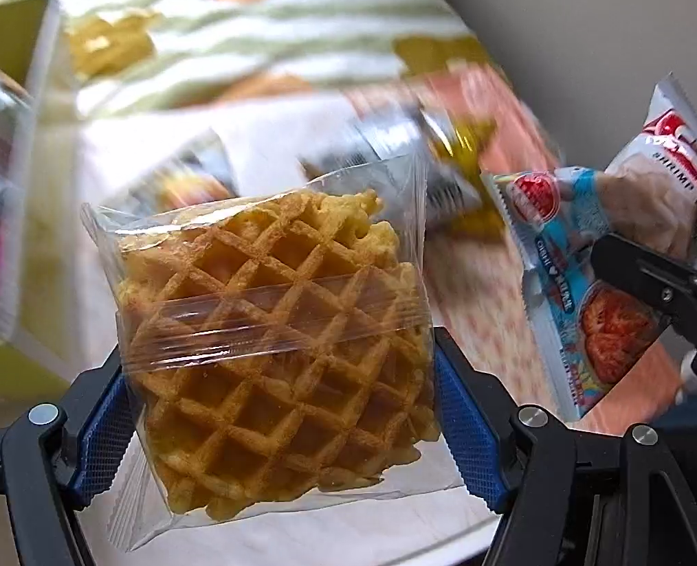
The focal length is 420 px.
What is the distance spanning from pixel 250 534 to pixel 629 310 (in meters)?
0.236

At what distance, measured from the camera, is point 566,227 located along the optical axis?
0.155 metres

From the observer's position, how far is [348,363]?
0.094 metres

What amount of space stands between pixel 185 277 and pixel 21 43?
1.142 feet

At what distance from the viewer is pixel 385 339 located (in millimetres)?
98

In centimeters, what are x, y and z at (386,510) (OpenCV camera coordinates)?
(2.9, 15.0, 25.0)

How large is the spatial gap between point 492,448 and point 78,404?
3.28 inches

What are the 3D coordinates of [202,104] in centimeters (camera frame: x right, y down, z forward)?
(-21.9, -27.1, 57.3)

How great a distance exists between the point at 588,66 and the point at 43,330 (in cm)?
97.7

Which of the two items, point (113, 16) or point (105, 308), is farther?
point (113, 16)

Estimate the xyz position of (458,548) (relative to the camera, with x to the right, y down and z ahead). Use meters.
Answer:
(0.078, 0.178, 0.235)

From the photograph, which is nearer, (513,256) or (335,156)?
(335,156)

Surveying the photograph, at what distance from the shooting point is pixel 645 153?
0.132 m

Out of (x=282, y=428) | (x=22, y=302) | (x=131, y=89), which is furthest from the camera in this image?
(x=131, y=89)

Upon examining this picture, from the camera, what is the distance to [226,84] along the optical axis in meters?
0.597

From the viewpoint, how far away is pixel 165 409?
82 millimetres

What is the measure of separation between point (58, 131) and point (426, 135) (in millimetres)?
270

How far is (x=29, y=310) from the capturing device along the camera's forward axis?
0.152 m

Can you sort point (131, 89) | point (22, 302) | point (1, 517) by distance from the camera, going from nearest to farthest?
point (22, 302) → point (1, 517) → point (131, 89)

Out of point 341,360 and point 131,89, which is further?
point 131,89

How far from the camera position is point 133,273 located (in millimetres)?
89

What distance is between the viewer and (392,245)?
0.104m

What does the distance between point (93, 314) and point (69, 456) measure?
227 millimetres
